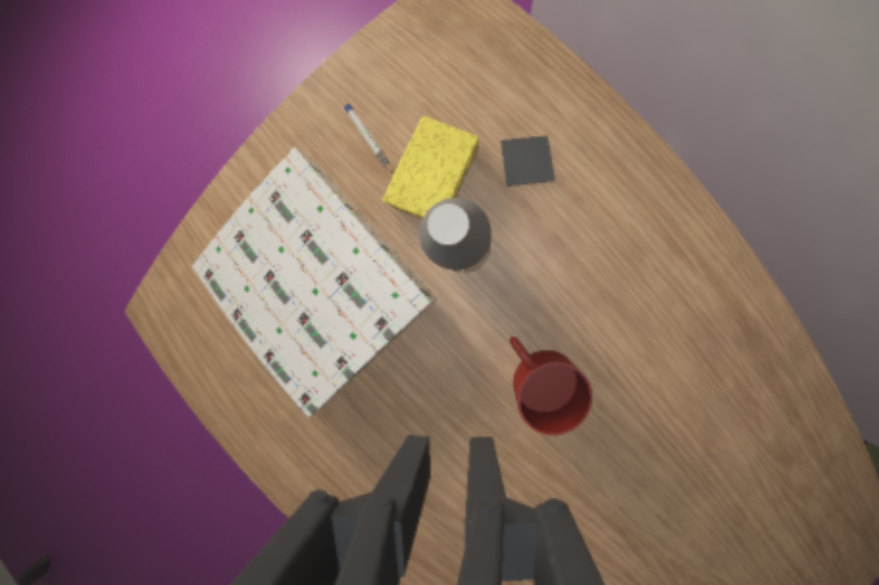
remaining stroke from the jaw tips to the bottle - 165 mm
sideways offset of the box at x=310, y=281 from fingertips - left by 179 mm
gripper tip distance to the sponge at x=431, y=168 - 394 mm
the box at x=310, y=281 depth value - 444 mm
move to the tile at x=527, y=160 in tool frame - right by 70 mm, then up by 222 mm, then forward by 362 mm
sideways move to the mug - right by 99 mm
